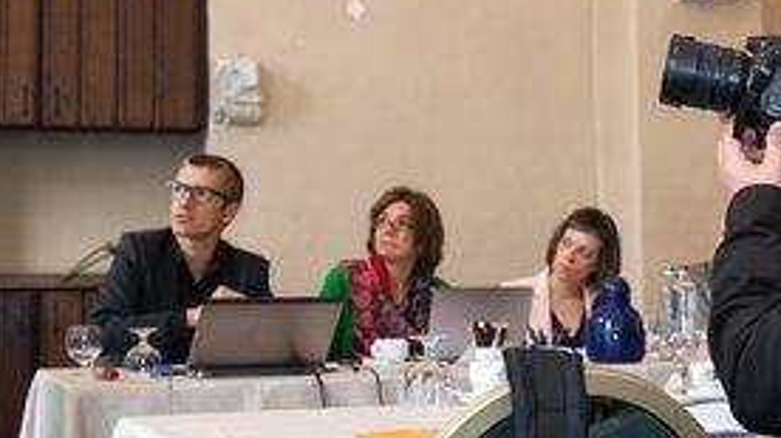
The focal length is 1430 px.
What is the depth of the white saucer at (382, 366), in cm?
373.5
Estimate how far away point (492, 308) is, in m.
3.912
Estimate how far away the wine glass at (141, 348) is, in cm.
375.8
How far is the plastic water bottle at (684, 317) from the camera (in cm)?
338.1
